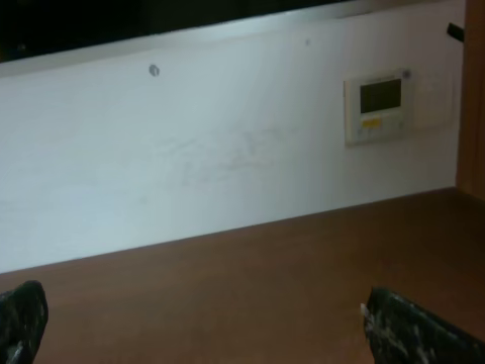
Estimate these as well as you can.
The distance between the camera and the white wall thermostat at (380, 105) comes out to 0.629 m.
